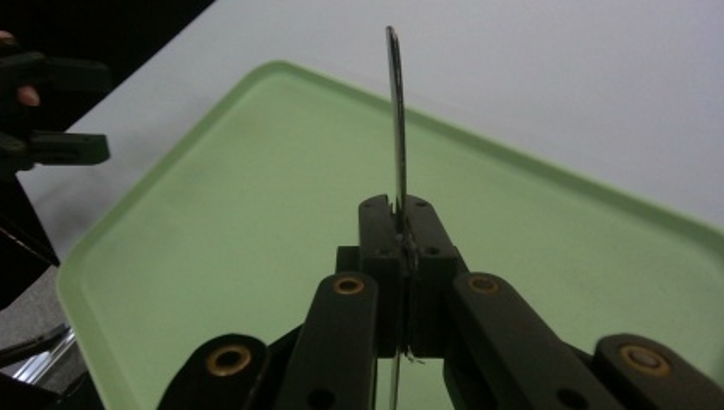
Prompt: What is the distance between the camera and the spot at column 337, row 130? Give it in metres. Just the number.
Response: 0.291

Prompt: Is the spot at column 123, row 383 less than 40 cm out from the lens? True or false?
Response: true

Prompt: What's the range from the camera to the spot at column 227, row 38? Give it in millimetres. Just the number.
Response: 423

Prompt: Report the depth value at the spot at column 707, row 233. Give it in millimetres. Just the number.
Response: 167

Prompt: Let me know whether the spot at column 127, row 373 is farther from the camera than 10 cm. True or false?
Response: true

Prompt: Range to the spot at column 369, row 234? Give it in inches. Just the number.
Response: 3.5

